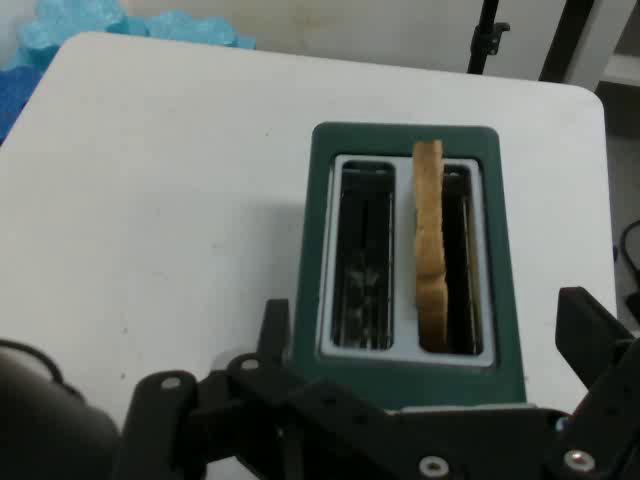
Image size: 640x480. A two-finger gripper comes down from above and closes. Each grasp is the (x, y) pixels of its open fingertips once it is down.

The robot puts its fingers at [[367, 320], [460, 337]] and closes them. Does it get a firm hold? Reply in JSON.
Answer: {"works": false, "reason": "misses"}

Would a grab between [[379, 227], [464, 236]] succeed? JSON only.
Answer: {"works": true}

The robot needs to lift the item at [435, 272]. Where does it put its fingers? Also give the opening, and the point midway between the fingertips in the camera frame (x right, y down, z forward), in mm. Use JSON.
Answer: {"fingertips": [[390, 228], [455, 227]], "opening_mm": 37, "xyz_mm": [59, -7, 347]}

